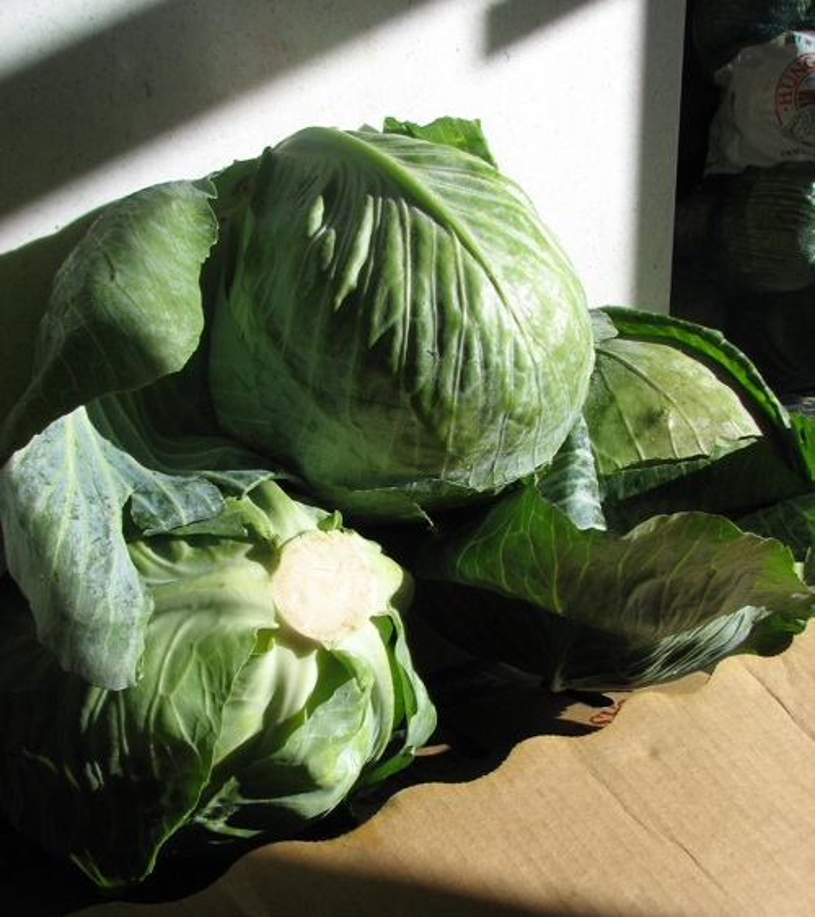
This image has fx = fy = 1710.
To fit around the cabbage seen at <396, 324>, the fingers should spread 20 centimetres.
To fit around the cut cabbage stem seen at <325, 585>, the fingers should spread 5 centimetres.
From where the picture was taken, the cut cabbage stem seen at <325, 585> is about 79 centimetres away.
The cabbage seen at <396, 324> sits 81 centimetres from the camera.
